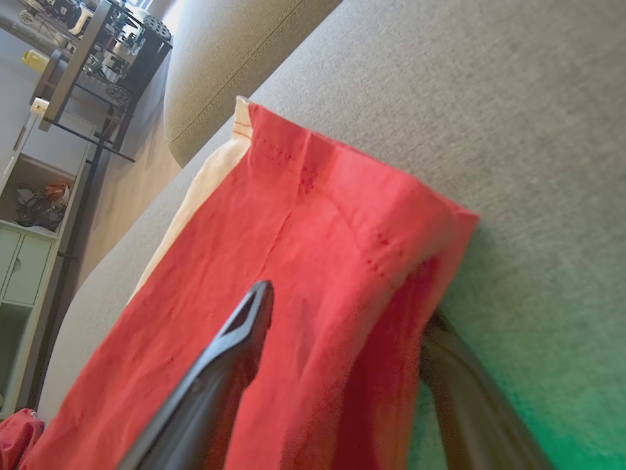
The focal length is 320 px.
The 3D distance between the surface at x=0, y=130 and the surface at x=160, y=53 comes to 1.27 metres.
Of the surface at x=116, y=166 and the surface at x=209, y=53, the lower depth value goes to the surface at x=209, y=53.
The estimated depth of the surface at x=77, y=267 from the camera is 2.11 metres.
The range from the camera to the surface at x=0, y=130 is 2.37 metres.
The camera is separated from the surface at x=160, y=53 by 2.37 metres.
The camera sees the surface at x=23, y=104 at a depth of 2.57 metres.
